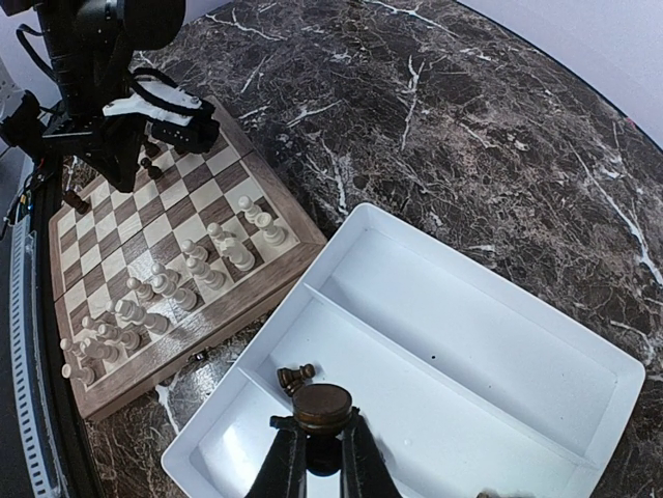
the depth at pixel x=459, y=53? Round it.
Roughly 40 cm from the viewpoint.
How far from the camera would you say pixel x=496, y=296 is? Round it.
Depth: 25 cm.
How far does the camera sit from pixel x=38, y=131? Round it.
Estimated at 47 cm.
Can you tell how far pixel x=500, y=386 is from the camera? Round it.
About 23 cm from the camera.
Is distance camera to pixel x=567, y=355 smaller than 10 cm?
no
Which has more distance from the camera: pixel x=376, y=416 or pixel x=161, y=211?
Probably pixel x=161, y=211.
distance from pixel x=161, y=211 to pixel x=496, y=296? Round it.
Best guess: 32 cm.
